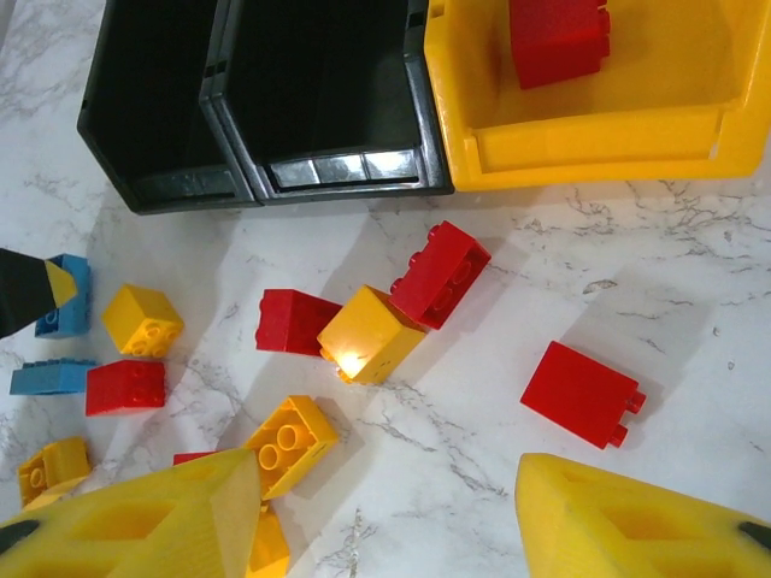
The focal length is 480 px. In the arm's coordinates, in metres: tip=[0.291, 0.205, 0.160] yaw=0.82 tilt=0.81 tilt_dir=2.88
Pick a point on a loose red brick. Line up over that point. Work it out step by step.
Loose red brick: pixel (581, 393)
Where the gripper would land: (529, 445)
Error right in the image ≈ 0.026 m
Error up in the image ≈ 0.022 m
Image right, in the arm's axes = (cos(yaw), sin(yaw)) = (cos(0.82), sin(0.82)) = (0.682, 0.731)
Image up, in the arm's axes = (-sin(yaw), cos(yaw)) = (-0.731, 0.682)
Move = error right × image right + error up × image up = 0.026 × (0.682, 0.731) + 0.022 × (-0.731, 0.682) = (0.002, 0.034) m
Goal = tip + move = (0.291, 0.205) + (0.002, 0.034) = (0.293, 0.239) m
Length of the move = √(0.002² + 0.034²) = 0.034 m
Lined up before the move (within 0.02 m)? 0.034 ≥ 0.02, so no
